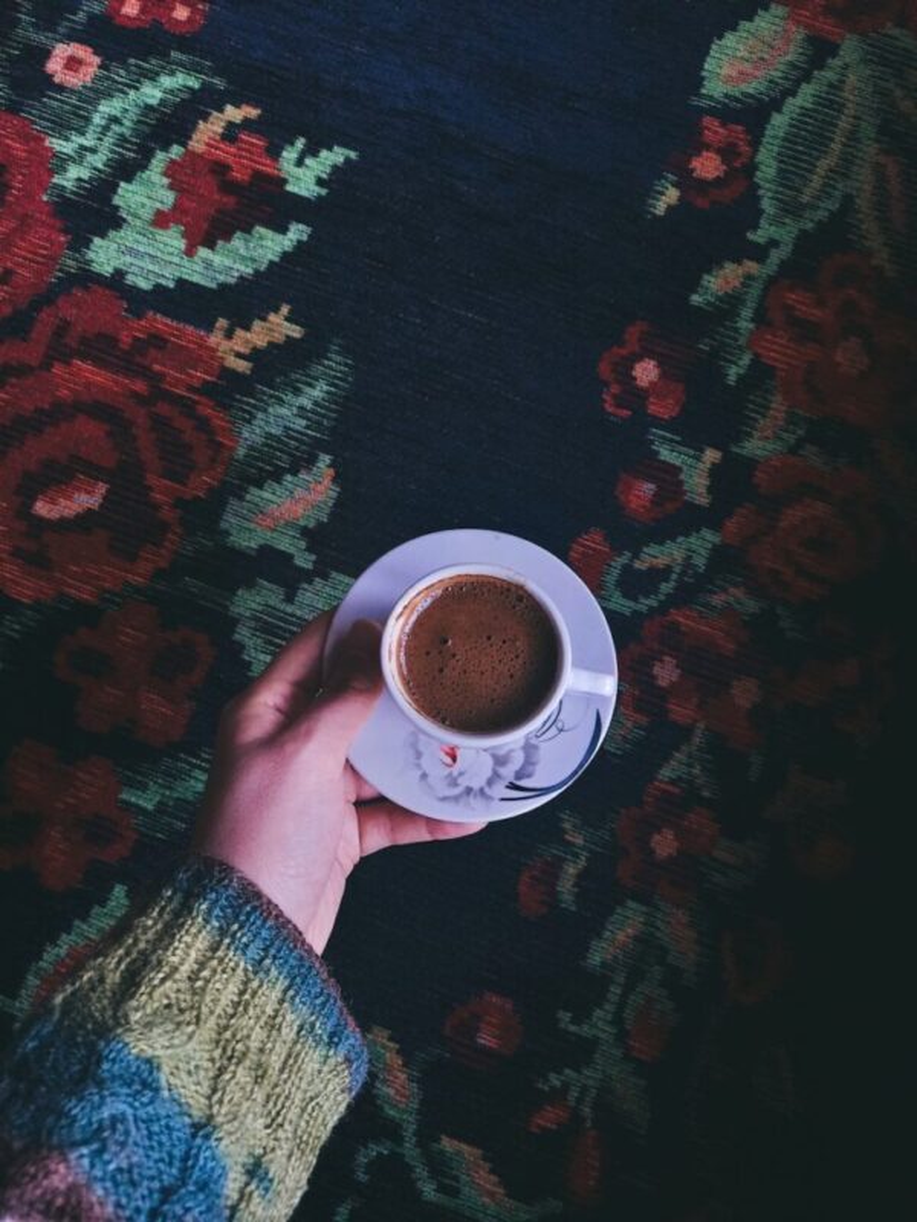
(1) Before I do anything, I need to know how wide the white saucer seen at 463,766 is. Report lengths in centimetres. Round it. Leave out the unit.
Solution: 11
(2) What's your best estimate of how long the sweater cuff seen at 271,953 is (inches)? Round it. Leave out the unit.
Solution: 4
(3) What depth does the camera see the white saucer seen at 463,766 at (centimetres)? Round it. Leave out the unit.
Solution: 64
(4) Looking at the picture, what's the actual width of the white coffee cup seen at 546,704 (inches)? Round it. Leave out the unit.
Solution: 3
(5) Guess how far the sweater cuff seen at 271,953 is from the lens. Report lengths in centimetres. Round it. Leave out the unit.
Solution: 56
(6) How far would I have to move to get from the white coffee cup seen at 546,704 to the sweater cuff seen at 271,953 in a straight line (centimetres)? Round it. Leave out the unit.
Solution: 14
